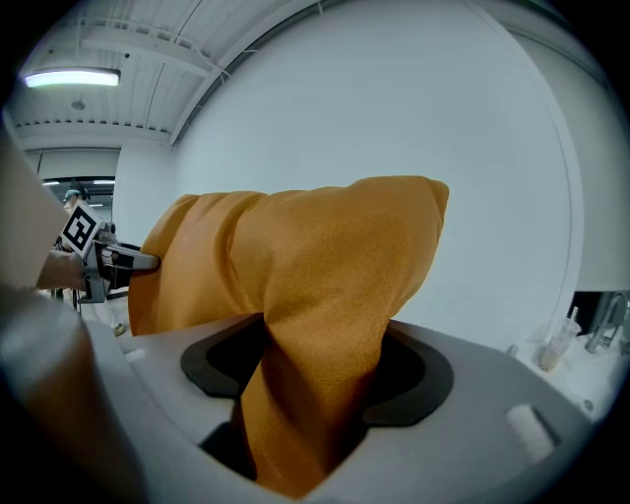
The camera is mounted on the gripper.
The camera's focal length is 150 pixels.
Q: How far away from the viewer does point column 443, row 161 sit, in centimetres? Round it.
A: approx. 31 centimetres
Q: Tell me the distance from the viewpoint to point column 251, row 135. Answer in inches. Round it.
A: approx. 26 inches
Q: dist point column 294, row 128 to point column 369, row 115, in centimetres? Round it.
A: approx. 31 centimetres
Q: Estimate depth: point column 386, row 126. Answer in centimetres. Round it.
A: approx. 38 centimetres
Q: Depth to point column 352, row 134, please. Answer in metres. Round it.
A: approx. 0.43 metres
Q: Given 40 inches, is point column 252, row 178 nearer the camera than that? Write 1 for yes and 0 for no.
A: 1
